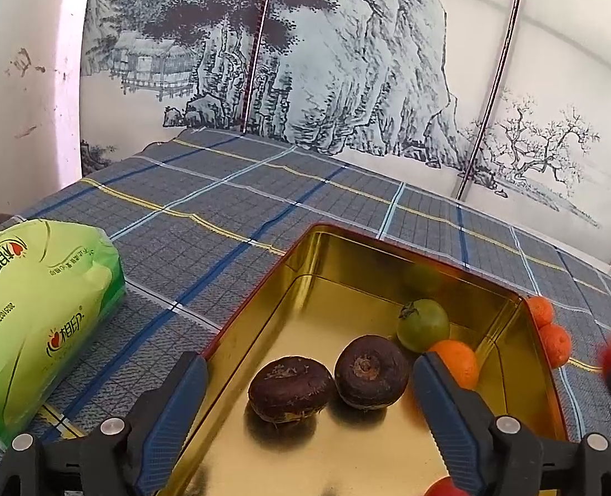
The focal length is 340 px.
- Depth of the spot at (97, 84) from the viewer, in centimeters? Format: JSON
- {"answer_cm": 67.5}
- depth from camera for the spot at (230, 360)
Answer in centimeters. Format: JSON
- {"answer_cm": 16.1}
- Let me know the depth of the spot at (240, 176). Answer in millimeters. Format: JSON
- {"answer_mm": 440}
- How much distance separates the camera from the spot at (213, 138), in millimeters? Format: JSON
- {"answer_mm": 585}
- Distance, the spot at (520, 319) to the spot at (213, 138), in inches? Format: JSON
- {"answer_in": 21.9}
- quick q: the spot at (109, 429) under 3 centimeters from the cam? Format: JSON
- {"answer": false}
